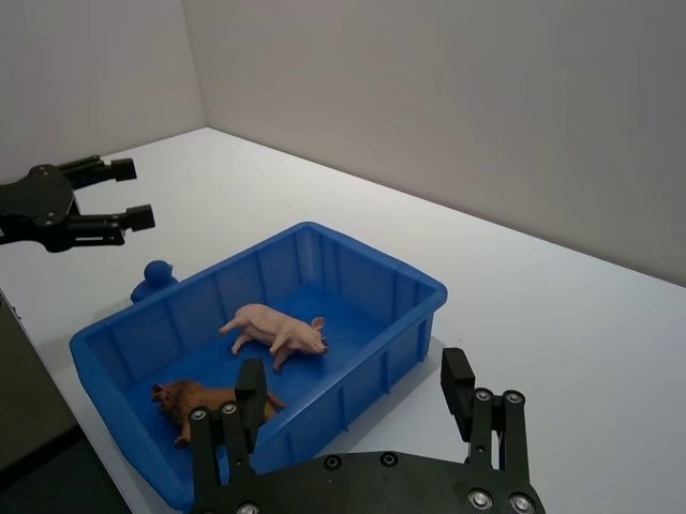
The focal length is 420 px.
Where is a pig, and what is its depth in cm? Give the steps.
Position in the image: (286, 336)
Edge pixels: (222, 327), (327, 350)
Size in pixels = sqrt((327 - 222)^2 + (350 - 327)^2) = 107 px
Real size ≈ 9.7 cm
Depth = focal length * real size / size in pixels = 420 * 9.7 / 107 = 38.1 cm
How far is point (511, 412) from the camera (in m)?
0.14
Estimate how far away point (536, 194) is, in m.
0.51
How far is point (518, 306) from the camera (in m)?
0.42
